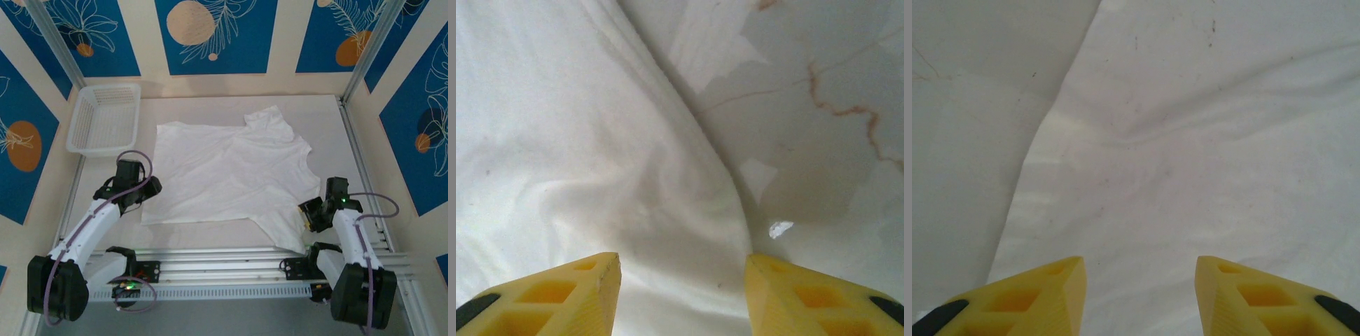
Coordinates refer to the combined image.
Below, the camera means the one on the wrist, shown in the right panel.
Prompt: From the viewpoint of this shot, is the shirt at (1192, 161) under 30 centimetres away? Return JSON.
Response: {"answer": true}

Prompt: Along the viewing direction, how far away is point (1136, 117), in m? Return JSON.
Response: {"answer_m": 0.182}

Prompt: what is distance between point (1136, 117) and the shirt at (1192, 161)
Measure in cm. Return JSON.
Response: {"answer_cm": 5.1}

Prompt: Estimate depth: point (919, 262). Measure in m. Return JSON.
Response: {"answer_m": 0.140}

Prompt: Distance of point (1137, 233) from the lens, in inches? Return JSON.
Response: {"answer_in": 7.1}

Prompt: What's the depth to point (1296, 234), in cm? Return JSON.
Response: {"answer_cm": 22.7}

